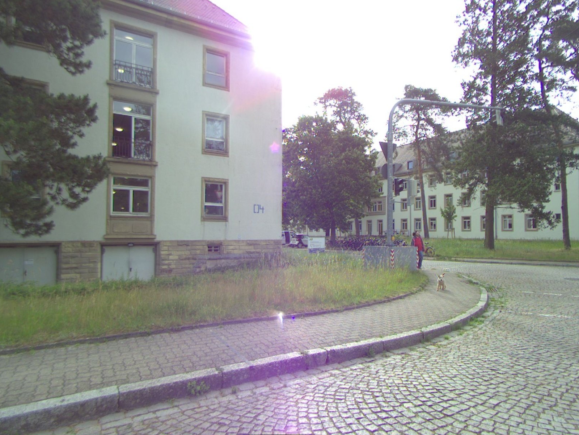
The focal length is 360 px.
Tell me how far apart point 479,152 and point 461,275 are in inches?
546

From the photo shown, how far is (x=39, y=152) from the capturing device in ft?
37.5

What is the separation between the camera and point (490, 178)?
22.7 metres

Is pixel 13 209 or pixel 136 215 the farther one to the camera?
pixel 136 215

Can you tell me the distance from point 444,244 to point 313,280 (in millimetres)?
22081

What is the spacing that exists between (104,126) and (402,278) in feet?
48.2

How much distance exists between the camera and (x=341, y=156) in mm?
33278

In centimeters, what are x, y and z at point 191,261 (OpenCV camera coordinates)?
(-513, 220, 1855)

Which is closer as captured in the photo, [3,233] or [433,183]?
[3,233]

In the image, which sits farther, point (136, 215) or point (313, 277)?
point (136, 215)

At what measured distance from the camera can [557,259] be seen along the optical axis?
19.6 m

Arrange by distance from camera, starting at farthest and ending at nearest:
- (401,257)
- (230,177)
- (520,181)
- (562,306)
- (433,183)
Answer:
(433,183) > (520,181) > (230,177) > (401,257) > (562,306)

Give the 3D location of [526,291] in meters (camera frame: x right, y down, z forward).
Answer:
(6.58, 1.96, 9.96)

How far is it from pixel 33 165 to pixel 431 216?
59544mm

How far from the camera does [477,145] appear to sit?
2359 centimetres

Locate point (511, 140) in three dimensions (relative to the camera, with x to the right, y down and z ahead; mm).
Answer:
(15477, -5176, 25099)

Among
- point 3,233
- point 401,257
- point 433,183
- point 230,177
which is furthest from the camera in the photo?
point 433,183

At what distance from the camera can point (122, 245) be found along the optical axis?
17.2 meters

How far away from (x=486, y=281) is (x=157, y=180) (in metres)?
14.9

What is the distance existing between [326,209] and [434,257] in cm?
1699

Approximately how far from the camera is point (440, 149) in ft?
150

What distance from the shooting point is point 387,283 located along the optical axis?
29.9 feet

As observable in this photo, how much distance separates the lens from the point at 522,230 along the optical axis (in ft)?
155
